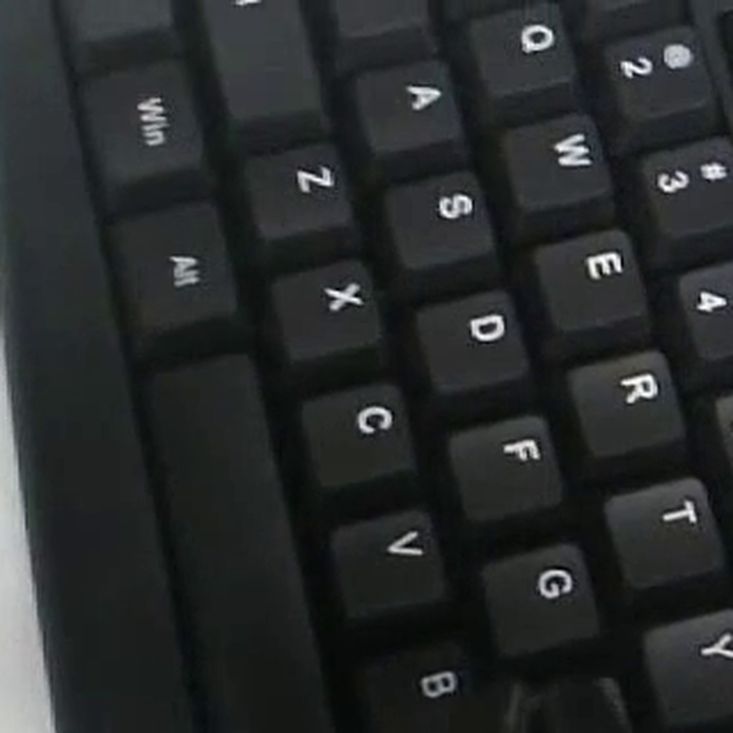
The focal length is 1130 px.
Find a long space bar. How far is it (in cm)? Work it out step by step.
Pixel: (239, 578)
Endpoints: (190, 647), (309, 623)
Size in the image = sqrt((309 - 190)**2 + (647 - 623)**2) = 121 px
Real size ~ 1.7 cm
Depth = focal length * real size / size in the image = 1130 * 1.7 / 121 = 15.9 cm
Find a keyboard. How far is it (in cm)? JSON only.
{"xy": [463, 342], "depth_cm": 16.2}
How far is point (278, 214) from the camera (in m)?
0.17
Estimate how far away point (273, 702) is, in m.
0.15
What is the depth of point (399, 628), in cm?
15.4
